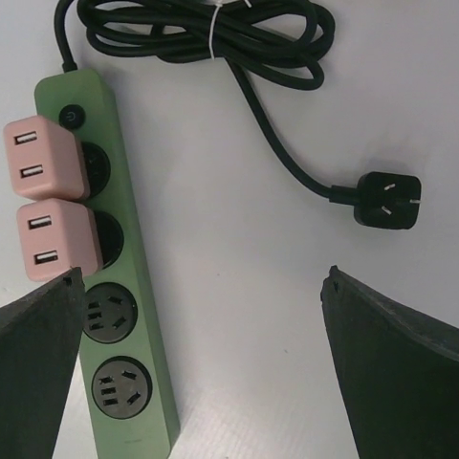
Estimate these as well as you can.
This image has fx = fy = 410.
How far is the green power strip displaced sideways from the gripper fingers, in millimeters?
left by 41
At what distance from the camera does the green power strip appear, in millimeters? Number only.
242
